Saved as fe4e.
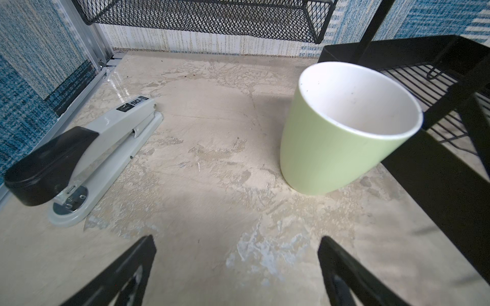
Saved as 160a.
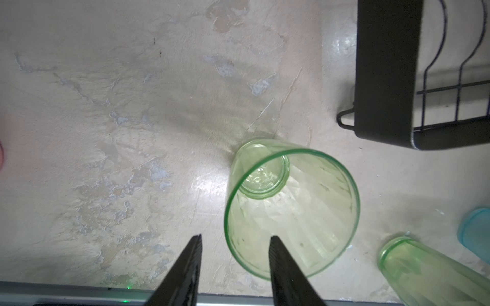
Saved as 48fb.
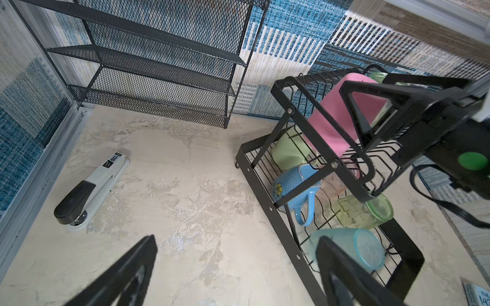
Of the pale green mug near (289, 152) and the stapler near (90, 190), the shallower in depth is the stapler.
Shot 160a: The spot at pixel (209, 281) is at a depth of 21.4 cm.
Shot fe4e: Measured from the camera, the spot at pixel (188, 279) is 13.8 cm away.
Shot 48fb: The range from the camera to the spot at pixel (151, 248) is 9.2 cm.
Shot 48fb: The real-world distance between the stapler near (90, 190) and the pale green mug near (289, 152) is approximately 42.0 cm.
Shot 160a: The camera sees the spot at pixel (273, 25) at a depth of 16.2 cm.
